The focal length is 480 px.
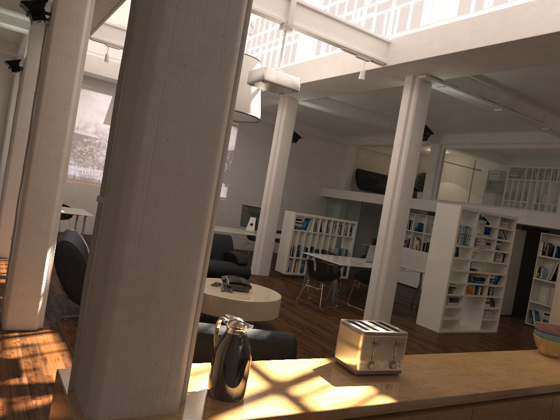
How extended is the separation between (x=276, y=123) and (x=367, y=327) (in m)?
10.8

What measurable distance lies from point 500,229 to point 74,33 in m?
9.79

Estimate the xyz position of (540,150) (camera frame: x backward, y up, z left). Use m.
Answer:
(-13.89, 1.70, -7.45)

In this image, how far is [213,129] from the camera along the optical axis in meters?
2.14

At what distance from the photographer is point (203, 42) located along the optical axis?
207cm

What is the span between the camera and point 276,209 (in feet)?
44.5

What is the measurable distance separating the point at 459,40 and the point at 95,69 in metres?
11.0

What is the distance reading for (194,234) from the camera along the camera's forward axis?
7.03ft

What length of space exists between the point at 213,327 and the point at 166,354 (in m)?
1.70

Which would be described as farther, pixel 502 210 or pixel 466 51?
pixel 502 210

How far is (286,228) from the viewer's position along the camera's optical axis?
46.0 feet

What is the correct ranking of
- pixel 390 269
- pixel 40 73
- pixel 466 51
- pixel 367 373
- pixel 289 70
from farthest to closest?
pixel 289 70
pixel 390 269
pixel 466 51
pixel 40 73
pixel 367 373

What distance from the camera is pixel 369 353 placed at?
311cm

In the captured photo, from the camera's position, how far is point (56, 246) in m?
6.71

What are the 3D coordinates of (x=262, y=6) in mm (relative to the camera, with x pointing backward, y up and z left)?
(-7638, 3208, 271)

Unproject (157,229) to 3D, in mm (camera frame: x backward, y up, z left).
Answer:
(-2053, -85, 517)

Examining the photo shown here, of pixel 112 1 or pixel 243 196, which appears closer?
pixel 112 1

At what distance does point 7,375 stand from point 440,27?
7.83m

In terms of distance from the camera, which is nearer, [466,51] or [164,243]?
[164,243]

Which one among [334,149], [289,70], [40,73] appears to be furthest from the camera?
[334,149]

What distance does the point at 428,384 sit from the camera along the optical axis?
10.4 ft

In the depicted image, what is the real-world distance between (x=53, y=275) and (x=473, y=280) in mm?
8743

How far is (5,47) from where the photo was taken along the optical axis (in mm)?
13832
